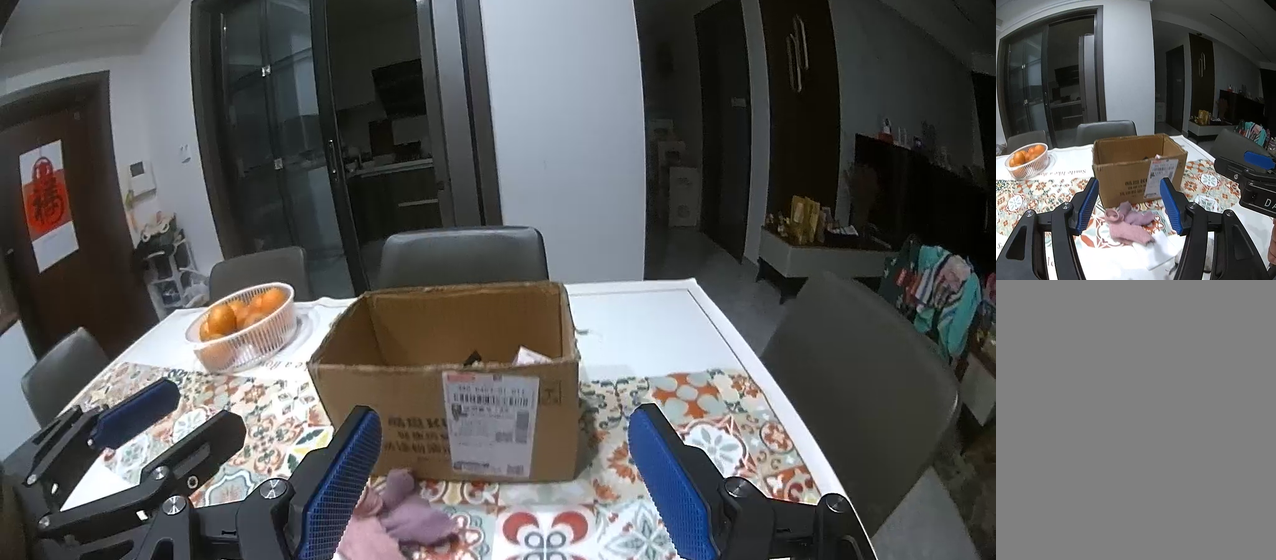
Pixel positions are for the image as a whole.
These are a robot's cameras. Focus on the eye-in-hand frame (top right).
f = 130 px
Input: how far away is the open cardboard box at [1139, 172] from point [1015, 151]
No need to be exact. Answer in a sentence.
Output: I get 27 inches.
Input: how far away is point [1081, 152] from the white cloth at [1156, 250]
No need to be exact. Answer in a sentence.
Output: I get 23 inches.
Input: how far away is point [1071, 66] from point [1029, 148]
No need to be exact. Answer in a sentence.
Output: I get 125 inches.
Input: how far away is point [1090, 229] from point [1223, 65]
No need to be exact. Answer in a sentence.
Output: I get 142 inches.
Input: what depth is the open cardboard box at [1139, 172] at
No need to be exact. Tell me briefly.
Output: Around 12 inches.
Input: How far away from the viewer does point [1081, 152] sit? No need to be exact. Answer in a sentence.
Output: That's 25 inches.
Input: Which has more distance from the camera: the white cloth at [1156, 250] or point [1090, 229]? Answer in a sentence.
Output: Point [1090, 229], it's more distant.
